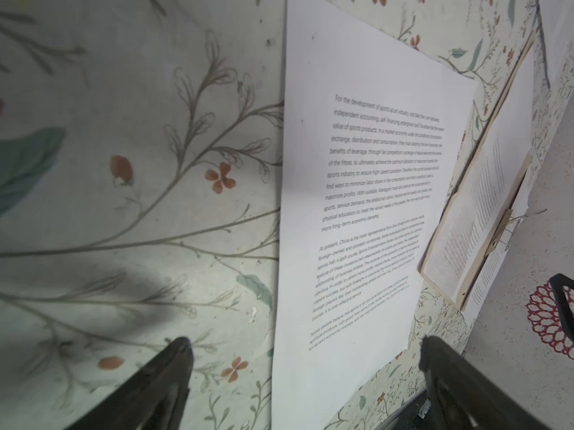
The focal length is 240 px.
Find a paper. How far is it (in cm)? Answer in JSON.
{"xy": [377, 105], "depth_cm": 14.8}
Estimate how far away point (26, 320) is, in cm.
7.5
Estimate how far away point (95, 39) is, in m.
0.068
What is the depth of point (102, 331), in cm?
9.0
